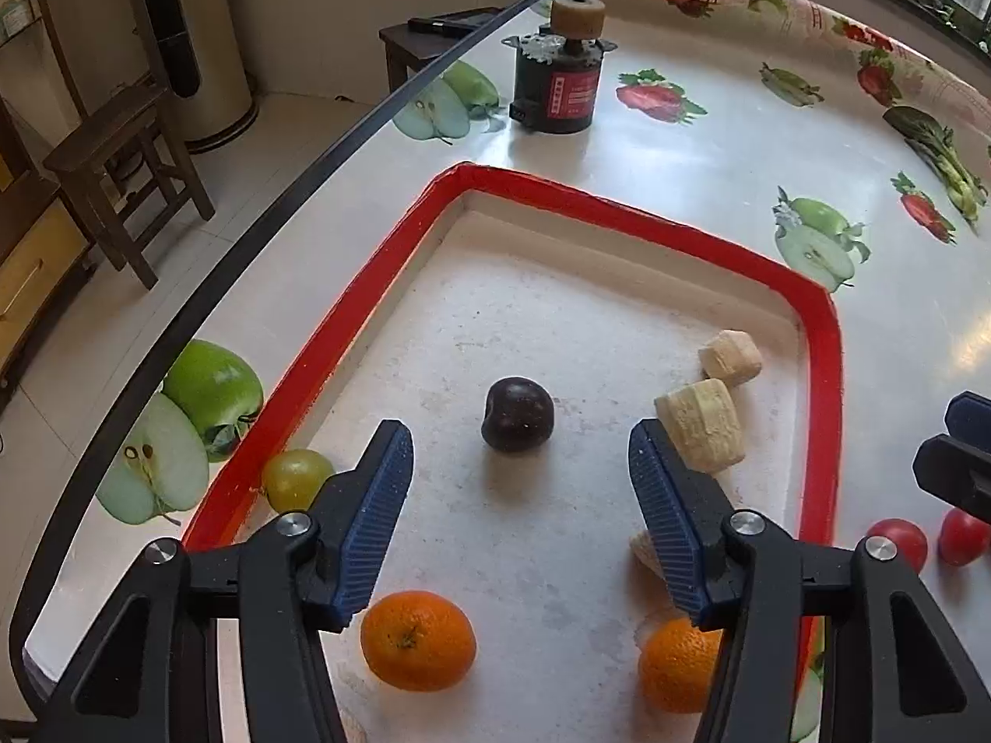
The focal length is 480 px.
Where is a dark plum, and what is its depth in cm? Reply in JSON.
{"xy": [518, 415], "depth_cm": 16.6}
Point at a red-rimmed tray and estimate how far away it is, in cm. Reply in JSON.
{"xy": [824, 341], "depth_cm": 19.6}
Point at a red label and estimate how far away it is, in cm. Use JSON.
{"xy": [561, 80], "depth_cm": 28.0}
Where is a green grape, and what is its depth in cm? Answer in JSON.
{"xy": [296, 478], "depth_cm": 14.4}
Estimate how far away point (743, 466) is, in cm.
17.8
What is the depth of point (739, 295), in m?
0.227
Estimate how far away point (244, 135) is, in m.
1.569
